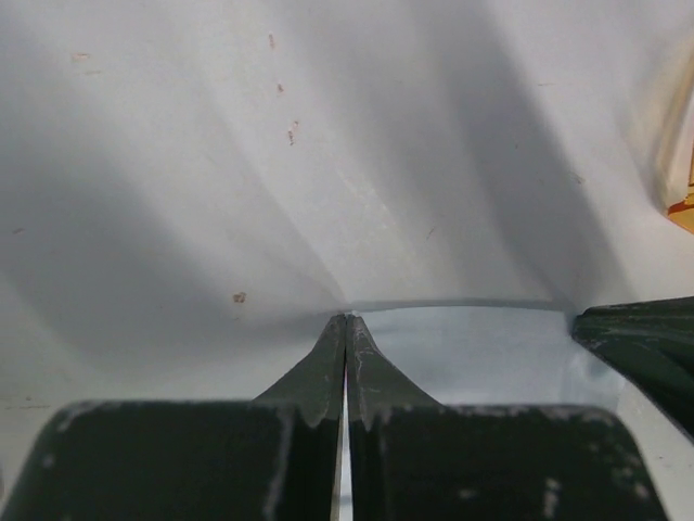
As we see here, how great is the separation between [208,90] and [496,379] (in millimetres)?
152

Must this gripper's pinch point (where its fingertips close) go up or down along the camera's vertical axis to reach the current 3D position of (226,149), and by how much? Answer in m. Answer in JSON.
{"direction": "up", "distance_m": 0.055}

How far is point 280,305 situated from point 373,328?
0.036m

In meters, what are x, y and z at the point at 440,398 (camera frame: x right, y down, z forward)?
(0.036, 0.053, 0.167)

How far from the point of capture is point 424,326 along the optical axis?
16.2 cm

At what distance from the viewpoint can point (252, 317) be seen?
0.145m

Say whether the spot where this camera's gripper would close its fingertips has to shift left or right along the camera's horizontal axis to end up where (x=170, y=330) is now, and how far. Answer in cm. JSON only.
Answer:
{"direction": "left", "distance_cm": 5.7}

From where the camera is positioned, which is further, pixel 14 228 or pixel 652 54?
pixel 652 54

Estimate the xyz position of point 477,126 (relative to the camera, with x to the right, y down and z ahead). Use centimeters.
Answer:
(4.8, -5.2, 16.0)

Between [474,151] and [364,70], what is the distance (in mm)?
51

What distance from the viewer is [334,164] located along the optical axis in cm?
14.7

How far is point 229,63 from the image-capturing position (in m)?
0.136

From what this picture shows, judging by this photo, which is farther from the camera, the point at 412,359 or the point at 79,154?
the point at 412,359

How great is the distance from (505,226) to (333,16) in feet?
0.326

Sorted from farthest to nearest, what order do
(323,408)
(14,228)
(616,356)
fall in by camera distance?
(616,356) > (14,228) > (323,408)

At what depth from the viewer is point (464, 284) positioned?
165 millimetres

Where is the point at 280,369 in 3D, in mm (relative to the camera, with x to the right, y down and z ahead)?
(-25, 37, 149)

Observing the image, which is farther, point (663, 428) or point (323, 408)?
point (663, 428)

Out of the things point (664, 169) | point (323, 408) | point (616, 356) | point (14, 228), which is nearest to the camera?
point (323, 408)

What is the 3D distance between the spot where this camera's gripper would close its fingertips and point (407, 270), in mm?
29

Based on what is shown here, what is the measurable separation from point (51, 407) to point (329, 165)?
4.65 inches

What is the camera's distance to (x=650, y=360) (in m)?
0.148

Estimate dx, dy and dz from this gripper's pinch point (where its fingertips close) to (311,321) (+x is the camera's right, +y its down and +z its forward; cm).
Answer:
(-1.2, 0.3, 0.1)

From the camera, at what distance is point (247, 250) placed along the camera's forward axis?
0.468ft

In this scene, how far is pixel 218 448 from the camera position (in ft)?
0.105

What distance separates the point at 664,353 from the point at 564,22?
0.425 feet

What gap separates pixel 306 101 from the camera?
0.143 metres
